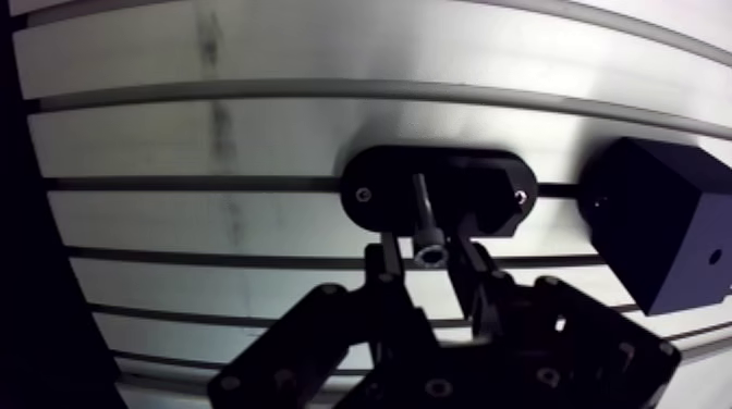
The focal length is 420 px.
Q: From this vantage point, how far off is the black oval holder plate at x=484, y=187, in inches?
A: 7.8 in
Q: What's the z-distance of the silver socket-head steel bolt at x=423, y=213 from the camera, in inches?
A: 7.2 in
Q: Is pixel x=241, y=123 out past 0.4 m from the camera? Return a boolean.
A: False
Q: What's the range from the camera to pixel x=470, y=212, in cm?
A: 20.1 cm
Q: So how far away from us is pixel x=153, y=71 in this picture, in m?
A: 0.180 m
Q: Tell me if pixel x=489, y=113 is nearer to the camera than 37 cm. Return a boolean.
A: True
